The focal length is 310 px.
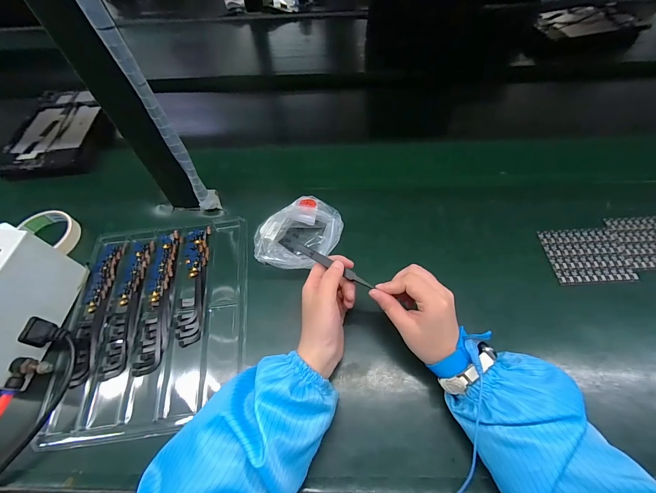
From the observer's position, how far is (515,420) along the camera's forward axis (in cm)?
26.7

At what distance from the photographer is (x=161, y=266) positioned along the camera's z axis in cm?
43.3

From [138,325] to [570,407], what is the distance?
46.8cm

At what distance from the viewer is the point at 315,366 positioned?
0.305 m

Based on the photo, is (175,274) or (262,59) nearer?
(175,274)

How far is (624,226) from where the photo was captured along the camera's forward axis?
17.03 inches

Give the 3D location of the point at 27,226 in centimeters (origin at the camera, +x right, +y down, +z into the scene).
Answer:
(-45.5, -3.0, 46.4)

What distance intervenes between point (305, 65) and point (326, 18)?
0.141m

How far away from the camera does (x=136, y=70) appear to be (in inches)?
12.27

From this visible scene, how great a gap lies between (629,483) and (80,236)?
0.689m

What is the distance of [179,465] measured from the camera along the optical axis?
261 mm

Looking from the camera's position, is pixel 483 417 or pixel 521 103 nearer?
pixel 483 417

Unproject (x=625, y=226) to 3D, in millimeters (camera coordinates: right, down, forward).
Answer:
(419, -28, 433)

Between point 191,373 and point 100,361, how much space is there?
0.371 ft

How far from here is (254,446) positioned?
0.260 metres

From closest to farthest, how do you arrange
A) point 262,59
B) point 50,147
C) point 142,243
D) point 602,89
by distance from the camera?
1. point 142,243
2. point 50,147
3. point 262,59
4. point 602,89

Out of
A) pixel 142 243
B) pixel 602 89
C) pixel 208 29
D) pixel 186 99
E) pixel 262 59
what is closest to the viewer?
pixel 142 243

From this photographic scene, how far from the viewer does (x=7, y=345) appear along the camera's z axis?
33.4 cm

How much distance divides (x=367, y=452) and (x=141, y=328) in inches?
12.03

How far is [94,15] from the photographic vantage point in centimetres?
26.6

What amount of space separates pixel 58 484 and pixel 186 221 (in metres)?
0.328

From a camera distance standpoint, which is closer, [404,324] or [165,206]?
[404,324]

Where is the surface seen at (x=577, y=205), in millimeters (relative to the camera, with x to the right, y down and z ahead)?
(353, -57, 434)
